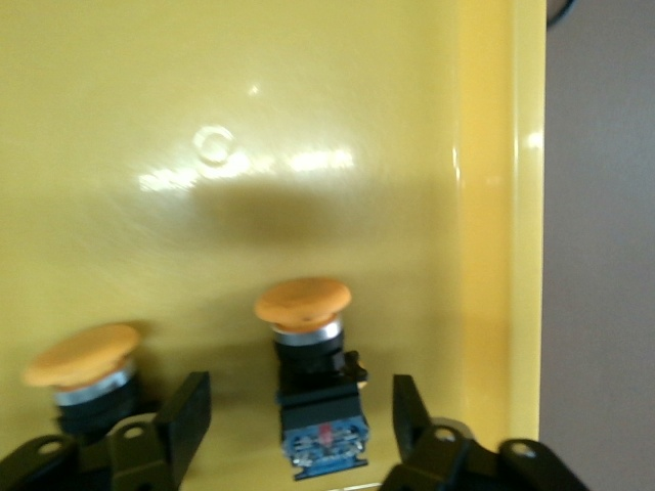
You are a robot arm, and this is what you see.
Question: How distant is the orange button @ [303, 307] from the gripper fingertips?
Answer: 0.038 metres

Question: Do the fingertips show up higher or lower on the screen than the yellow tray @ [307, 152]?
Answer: lower

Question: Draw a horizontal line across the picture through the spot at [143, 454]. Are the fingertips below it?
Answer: no

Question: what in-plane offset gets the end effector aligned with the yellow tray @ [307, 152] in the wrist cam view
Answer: right 0.001 metres, up 0.099 metres

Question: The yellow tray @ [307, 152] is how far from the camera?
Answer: 0.172 metres

